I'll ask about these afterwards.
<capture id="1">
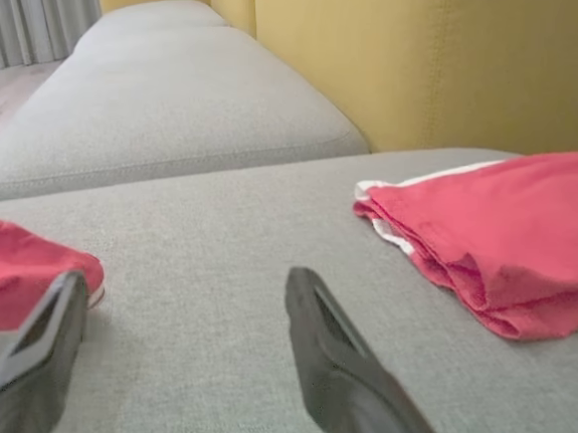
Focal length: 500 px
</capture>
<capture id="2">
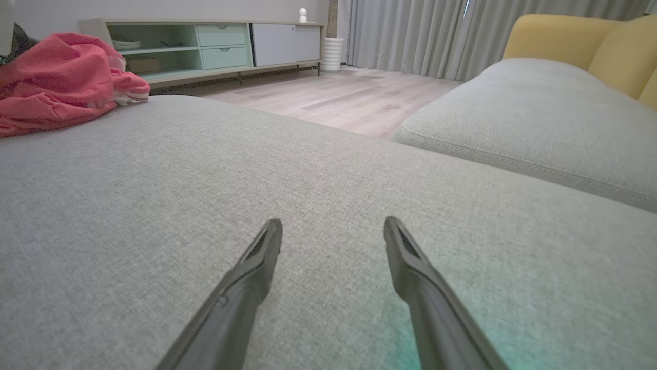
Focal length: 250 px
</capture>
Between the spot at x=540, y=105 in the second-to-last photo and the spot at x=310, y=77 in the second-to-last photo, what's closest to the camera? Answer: the spot at x=540, y=105 in the second-to-last photo
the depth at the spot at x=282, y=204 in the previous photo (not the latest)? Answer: 15.3 inches
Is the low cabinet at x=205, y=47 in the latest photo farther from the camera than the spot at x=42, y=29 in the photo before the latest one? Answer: no
